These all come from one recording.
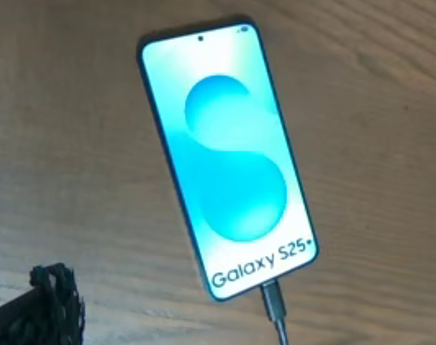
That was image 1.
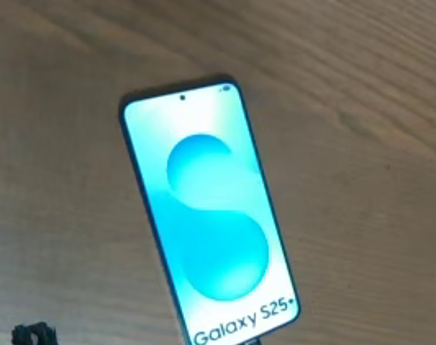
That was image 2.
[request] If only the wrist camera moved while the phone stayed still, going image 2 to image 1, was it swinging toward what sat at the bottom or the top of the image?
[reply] The bottom.
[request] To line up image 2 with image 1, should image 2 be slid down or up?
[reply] Up.
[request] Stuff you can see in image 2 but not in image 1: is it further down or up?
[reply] Up.
